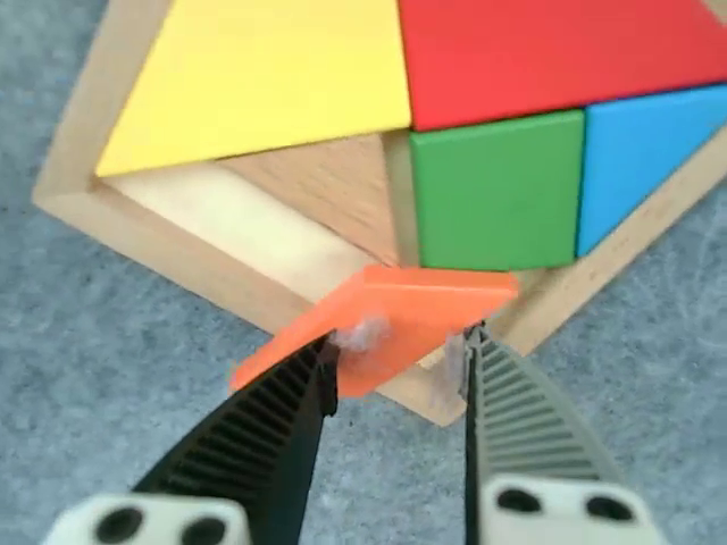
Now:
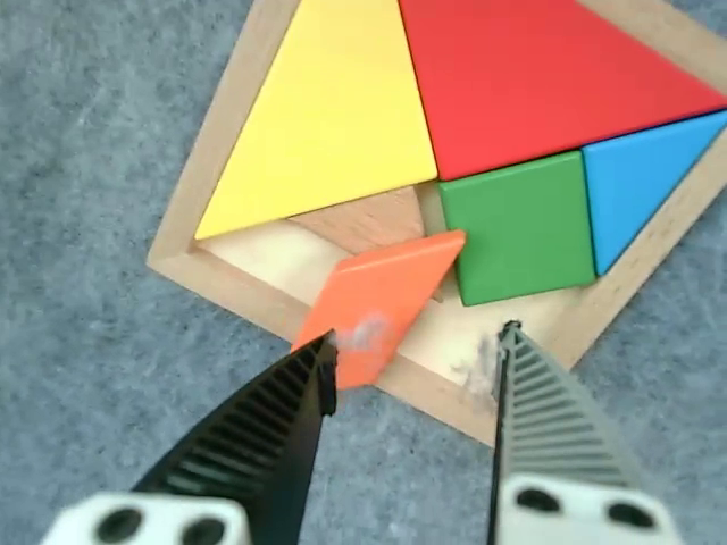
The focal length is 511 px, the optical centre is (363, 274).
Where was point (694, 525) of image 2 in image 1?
hidden
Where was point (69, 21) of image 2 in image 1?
out of view
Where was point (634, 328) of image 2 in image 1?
[601, 312]
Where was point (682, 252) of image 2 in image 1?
[670, 237]
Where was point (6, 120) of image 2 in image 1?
out of view
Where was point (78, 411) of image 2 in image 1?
out of view
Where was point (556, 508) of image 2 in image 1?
on the gripper
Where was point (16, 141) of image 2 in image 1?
out of view
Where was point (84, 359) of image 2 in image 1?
out of view
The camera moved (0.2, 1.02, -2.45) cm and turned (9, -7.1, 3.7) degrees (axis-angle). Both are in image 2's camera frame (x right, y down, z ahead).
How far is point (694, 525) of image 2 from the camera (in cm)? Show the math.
Match in image 1: hidden, so can't triangulate
Estimated depth ≈ 17.1 cm
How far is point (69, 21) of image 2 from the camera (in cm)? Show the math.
Match in image 1: out of view, so can't triangulate
Estimated depth ≈ 13.2 cm
